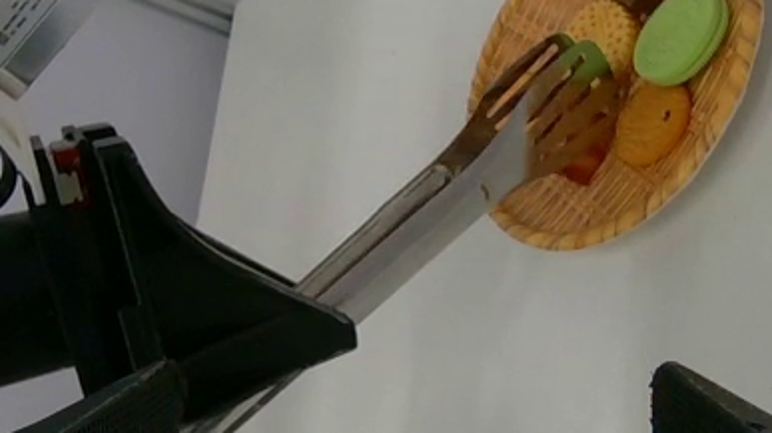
In the camera view, is neither 'the gripper is left of the green round at (681,36)' nor 'the green round at (681,36) is right of the gripper' false?
yes
Taking the top-left corner as the origin, which would have the minimum y pixel coordinate, the yellow biscuit at (655,116) or the green round at (681,36)?
the green round
